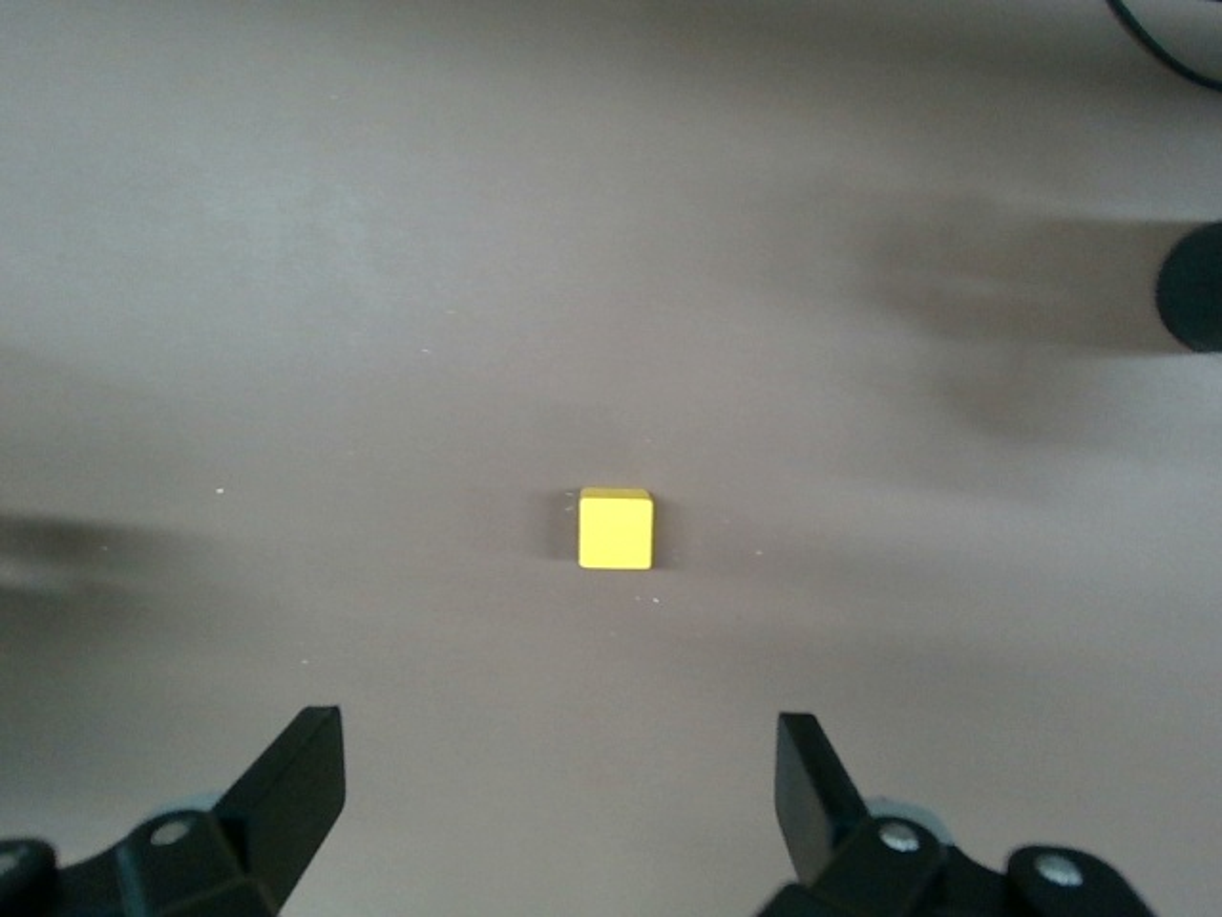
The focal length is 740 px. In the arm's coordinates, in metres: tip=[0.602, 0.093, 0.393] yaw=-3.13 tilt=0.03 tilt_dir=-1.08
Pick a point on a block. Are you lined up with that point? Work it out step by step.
Block: at (615, 528)
Spot straight below the gripper: (601, 501)
Offset right in the picture: about 0.010 m
Offset up in the picture: about -0.018 m
Picture right, in the arm's axes = (cos(yaw), sin(yaw)) = (cos(-3.13), sin(-3.13)) = (-1.000, -0.012)
Picture up, in the arm's axes = (-sin(yaw), cos(yaw)) = (0.012, -1.000)
Move = offset right * picture right + offset up * picture up = 0.010 * (-1.000, -0.012) + (-0.018) * (0.012, -1.000) = (-0.010, 0.018) m
Goal = tip + move = (0.602, 0.093) + (-0.010, 0.018) = (0.592, 0.111) m
Length of the move = sqrt((-0.010)^2 + 0.018^2) = 0.021 m
Lined up (within 0.02 m)? 0.021 >= 0.02, so no
